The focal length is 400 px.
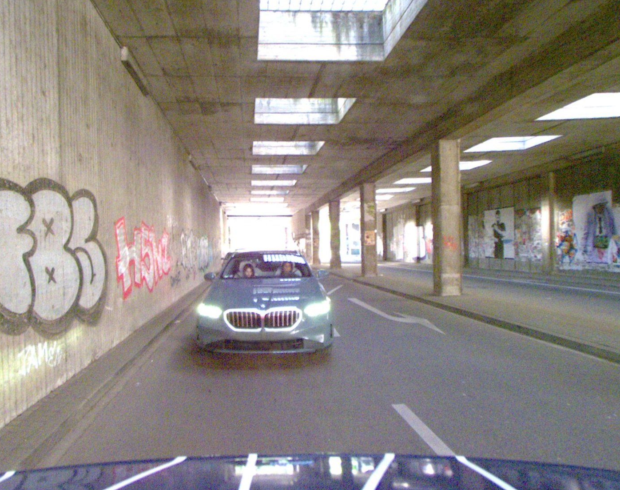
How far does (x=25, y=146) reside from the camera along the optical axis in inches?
139

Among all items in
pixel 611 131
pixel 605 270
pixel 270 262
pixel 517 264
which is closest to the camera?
pixel 270 262

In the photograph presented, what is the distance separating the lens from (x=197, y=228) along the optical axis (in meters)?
16.0

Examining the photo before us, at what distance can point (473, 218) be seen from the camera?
2601 cm

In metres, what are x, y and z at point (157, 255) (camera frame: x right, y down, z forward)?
(-3.63, 0.24, 8.98)

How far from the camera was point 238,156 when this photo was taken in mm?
14346

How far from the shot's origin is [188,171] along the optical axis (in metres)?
14.0

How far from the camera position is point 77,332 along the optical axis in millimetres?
4527

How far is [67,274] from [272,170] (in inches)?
582

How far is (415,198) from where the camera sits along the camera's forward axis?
3153 centimetres

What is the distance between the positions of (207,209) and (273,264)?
13732 mm

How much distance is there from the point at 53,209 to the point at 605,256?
61.7 feet

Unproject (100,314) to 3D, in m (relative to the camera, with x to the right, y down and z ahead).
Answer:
(-2.97, 0.97, 5.26)

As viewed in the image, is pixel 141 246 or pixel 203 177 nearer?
pixel 141 246

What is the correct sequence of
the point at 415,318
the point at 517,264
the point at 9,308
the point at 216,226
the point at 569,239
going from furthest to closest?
the point at 216,226, the point at 517,264, the point at 569,239, the point at 415,318, the point at 9,308

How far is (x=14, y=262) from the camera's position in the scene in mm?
3261

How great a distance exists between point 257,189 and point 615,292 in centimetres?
1612

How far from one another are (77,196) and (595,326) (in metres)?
9.21

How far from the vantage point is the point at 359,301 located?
12018 mm

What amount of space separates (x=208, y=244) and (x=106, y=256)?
14.7m

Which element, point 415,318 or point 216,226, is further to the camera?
point 216,226

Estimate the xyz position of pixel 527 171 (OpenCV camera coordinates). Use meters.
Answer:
(9.88, -3.44, 20.78)

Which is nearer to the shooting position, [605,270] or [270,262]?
[270,262]
